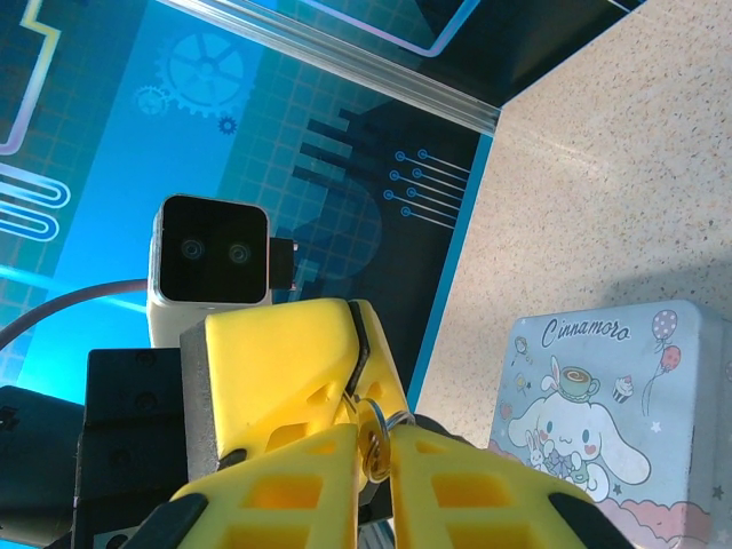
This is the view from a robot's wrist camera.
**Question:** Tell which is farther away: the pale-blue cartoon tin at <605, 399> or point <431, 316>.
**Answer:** That's point <431, 316>.

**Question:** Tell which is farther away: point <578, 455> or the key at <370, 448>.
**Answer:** That's point <578, 455>.

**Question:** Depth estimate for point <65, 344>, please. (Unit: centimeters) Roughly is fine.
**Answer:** It's about 69 cm away.

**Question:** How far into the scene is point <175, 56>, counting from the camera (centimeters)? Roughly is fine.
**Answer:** Point <175, 56> sits about 71 cm away.

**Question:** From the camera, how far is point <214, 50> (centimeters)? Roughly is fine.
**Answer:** Roughly 73 cm.

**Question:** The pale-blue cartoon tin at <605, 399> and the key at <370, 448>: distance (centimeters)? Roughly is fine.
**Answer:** The distance is about 24 cm.

